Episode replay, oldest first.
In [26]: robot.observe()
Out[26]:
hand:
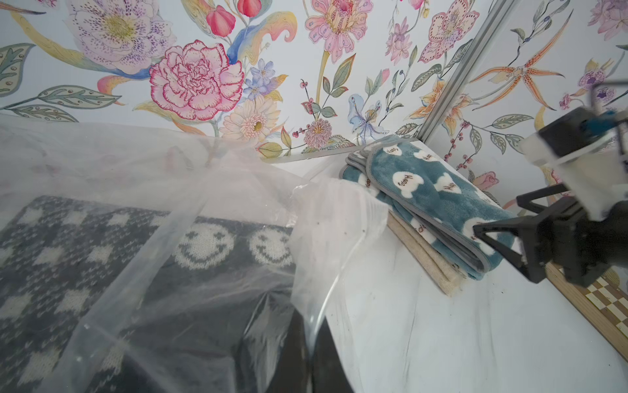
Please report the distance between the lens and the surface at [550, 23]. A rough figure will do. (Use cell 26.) about 527 mm
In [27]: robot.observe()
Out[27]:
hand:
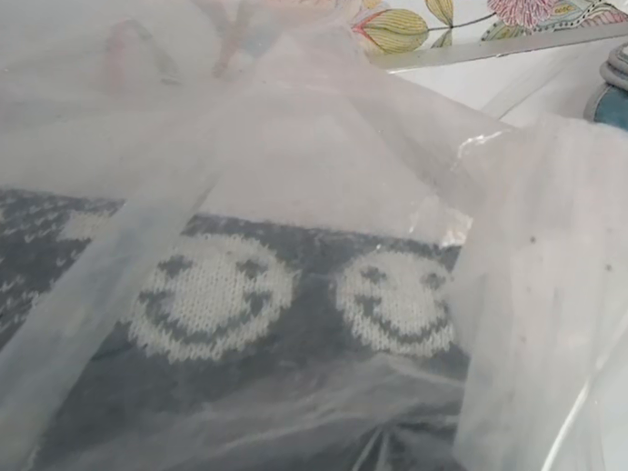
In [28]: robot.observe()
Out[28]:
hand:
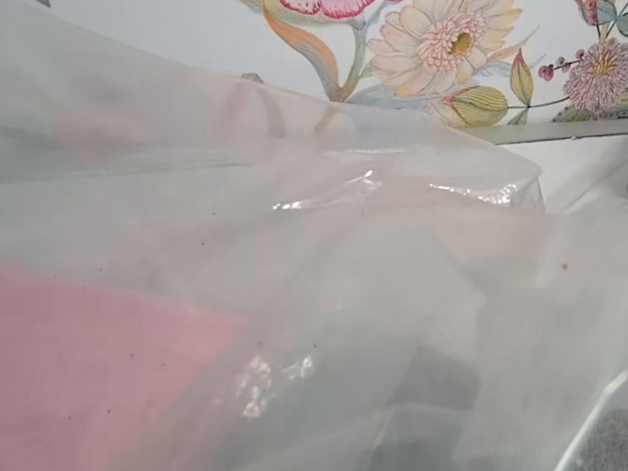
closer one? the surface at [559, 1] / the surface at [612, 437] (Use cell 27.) the surface at [612, 437]
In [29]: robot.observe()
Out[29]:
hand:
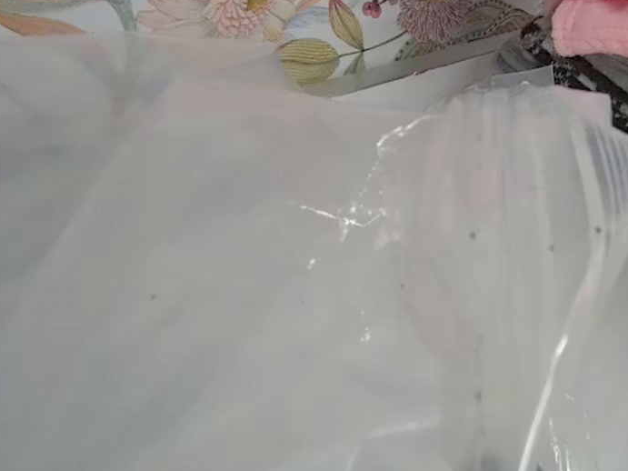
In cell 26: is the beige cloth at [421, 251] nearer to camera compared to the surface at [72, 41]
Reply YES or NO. NO
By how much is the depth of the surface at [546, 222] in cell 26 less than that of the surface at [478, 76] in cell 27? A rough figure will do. 297 mm
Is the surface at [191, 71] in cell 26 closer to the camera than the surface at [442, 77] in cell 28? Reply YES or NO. YES
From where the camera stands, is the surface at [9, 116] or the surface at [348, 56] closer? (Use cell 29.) the surface at [9, 116]
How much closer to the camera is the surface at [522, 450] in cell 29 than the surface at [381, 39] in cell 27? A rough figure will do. 455 mm
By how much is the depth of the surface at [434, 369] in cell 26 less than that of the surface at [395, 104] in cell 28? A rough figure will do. 237 mm
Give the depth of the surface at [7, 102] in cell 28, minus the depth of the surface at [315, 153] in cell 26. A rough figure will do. -123 mm
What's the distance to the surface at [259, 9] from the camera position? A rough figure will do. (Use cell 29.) about 504 mm
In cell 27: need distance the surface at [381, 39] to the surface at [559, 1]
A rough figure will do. about 198 mm
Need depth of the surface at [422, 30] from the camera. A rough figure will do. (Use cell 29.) about 586 mm
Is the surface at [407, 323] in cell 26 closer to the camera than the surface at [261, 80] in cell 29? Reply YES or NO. YES
